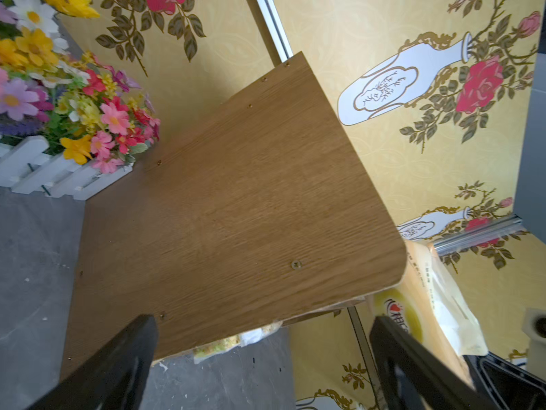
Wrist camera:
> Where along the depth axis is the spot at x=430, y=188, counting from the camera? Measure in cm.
82.6 cm
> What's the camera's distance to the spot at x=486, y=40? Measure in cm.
57.4 cm
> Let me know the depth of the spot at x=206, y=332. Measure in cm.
20.8 cm
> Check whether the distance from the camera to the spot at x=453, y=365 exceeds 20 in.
No
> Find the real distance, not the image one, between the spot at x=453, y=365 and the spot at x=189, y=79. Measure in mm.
651 mm
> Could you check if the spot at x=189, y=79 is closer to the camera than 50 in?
Yes
